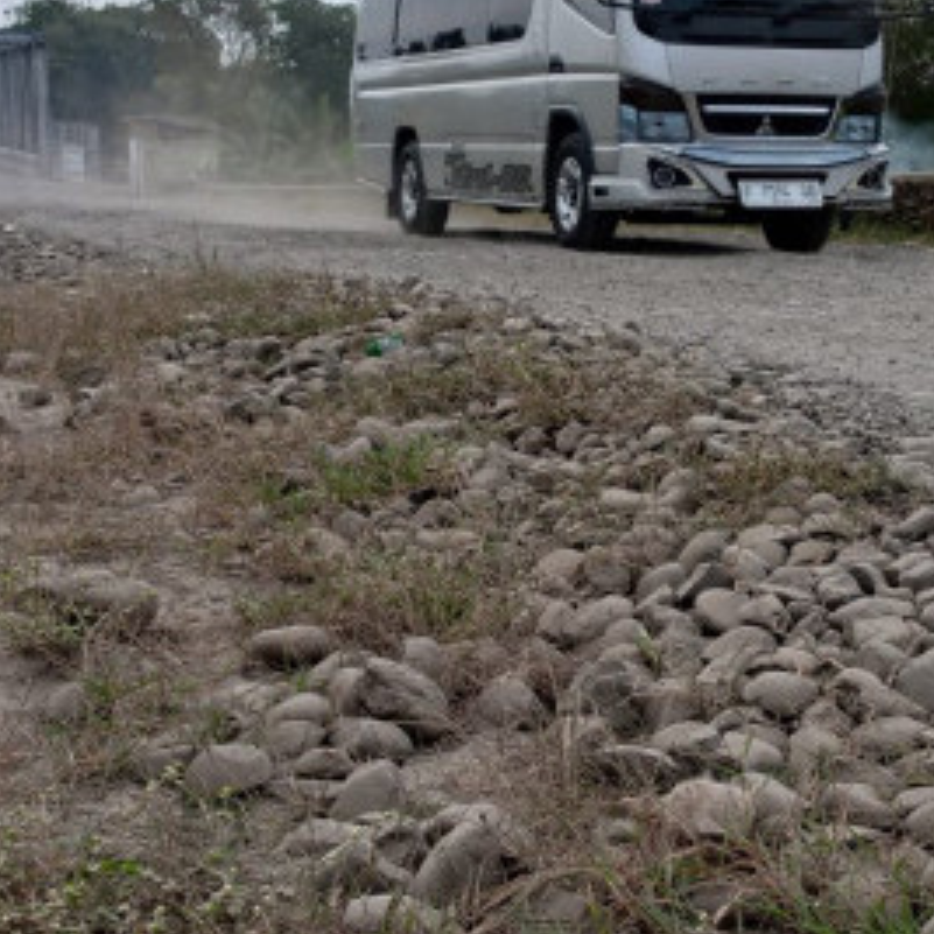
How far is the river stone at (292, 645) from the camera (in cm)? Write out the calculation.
Edge pixels: (246, 655), (337, 641)
True span ≈ 18.5 cm
Apparent span = sqrt((337 - 246)^2 + (655 - 641)^2) = 92 px
Focal length ≈ 1840 px
Depth = focal length * true span / apparent span = 1840 * 18.5 / 92 = 370.0 cm
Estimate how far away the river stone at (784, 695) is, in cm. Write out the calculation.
Edge pixels: (740, 689), (819, 695)
True span ≈ 14.0 cm
Apparent span = sqrt((819 - 740)^2 + (695 - 689)^2) = 79 px
Depth = focal length * true span / apparent span = 1840 * 14.0 / 79 = 326.1 cm
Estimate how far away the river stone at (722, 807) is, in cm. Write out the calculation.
Edge pixels: (659, 811), (801, 804)
True span ≈ 20.8 cm
Apparent span = sqrt((801 - 659)^2 + (811 - 804)^2) = 142 px
Depth = focal length * true span / apparent span = 1840 * 20.8 / 142 = 269.5 cm
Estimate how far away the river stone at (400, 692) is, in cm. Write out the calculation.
Edge pixels: (358, 680), (454, 724)
True span ≈ 19.1 cm
Apparent span = sqrt((454 - 358)^2 + (724 - 680)^2) = 106 px
Depth = focal length * true span / apparent span = 1840 * 19.1 / 106 = 331.5 cm
